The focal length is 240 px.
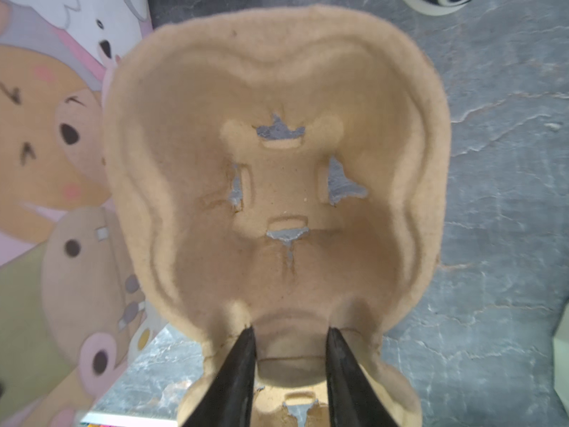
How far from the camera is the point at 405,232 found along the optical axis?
78mm

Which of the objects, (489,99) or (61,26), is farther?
(489,99)

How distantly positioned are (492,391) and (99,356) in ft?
0.850

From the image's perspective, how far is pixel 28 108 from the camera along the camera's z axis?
77mm

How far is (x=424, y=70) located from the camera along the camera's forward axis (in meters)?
0.062

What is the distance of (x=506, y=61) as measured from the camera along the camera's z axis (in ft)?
0.506

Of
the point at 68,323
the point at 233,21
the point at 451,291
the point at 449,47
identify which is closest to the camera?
the point at 233,21

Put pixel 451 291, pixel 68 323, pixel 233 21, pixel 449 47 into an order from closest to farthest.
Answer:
pixel 233 21, pixel 68 323, pixel 449 47, pixel 451 291

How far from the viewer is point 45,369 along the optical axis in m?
0.076

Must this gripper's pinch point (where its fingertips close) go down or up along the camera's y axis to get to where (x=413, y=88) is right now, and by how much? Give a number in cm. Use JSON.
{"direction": "up", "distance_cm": 8.0}

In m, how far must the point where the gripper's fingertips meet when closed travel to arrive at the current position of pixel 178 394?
0.165

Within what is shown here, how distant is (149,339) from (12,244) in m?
0.075

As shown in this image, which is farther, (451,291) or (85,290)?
(451,291)

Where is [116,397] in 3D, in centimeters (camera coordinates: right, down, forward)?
(-14.2, 14.5, 20.7)

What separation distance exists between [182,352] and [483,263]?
23.7 centimetres

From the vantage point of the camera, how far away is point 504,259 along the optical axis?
17.1 centimetres

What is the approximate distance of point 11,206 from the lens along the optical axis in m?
0.070

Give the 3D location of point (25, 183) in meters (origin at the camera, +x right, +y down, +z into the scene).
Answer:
(-0.079, -0.009, 0.074)

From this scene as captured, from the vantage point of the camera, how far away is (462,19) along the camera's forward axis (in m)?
0.153

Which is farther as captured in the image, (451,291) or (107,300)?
(451,291)

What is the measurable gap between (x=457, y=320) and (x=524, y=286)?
5.2 centimetres

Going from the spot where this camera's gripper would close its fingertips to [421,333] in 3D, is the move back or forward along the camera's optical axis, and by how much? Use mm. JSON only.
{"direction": "forward", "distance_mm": 85}

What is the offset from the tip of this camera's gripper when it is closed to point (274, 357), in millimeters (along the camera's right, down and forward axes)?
(-6, 3, -3)

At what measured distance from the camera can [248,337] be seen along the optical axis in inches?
3.44

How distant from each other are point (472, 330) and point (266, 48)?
0.730 ft

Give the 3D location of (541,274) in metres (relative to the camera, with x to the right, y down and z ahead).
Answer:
(0.184, 0.041, 0.170)

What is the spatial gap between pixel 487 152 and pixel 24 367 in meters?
0.247
